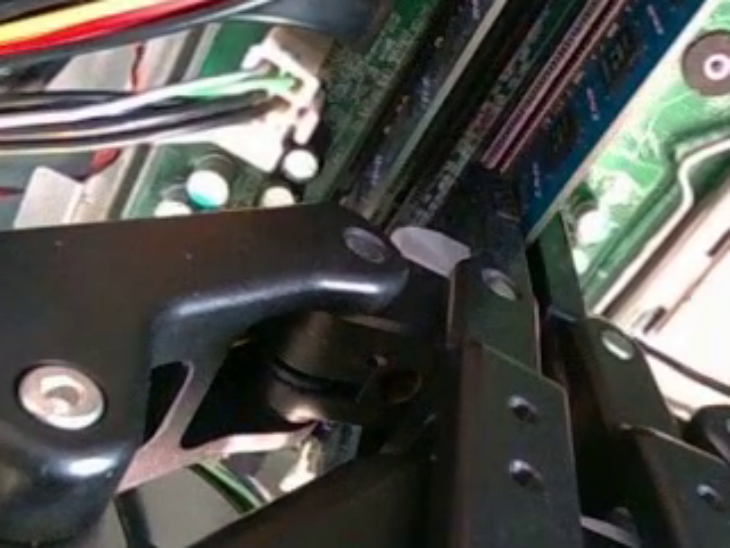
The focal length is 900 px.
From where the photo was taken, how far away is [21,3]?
110 millimetres

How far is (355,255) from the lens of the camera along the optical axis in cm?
11.5

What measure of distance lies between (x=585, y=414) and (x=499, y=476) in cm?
3.5

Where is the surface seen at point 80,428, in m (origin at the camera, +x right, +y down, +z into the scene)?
(-0.022, 0.012, 0.073)

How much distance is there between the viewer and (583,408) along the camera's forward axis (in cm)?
11.4

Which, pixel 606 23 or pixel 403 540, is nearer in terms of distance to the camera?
pixel 403 540

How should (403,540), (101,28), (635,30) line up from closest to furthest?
(403,540)
(101,28)
(635,30)

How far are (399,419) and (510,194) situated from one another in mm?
60

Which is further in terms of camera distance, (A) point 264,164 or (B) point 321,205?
(A) point 264,164

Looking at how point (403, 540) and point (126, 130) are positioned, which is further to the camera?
point (126, 130)

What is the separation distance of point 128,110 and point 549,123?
73 millimetres

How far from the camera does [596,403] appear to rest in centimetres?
11.2

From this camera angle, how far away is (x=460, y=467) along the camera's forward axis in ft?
0.269

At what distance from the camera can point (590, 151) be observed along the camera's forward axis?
0.145 metres

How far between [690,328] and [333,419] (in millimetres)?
99

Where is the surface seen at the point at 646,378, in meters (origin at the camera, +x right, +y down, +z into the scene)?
(0.039, 0.014, 0.121)

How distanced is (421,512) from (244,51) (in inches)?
3.82

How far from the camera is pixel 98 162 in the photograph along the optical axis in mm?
191

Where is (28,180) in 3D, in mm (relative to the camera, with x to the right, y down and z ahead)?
(-72, -20, 199)

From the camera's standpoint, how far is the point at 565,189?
5.83 inches

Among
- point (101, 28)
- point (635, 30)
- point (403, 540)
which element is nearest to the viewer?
point (403, 540)

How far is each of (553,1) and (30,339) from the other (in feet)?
0.347

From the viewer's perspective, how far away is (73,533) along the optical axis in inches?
2.99
